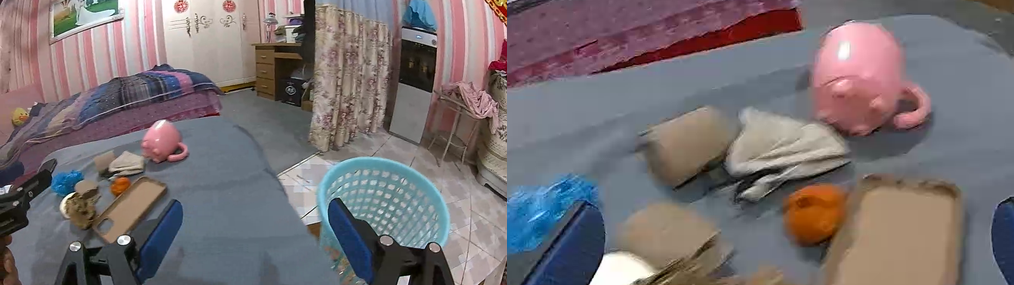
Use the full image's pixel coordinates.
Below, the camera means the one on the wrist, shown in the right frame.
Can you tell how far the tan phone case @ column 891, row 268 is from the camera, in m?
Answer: 0.262 metres
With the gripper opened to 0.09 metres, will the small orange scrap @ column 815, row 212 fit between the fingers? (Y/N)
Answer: Y
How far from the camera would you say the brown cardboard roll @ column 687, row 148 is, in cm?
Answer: 33.8 centimetres
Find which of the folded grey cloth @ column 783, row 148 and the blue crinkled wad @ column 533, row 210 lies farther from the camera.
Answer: the folded grey cloth
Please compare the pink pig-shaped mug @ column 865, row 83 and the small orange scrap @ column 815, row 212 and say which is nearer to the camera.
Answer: the small orange scrap
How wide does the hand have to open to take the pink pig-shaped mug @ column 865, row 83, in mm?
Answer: 81 millimetres
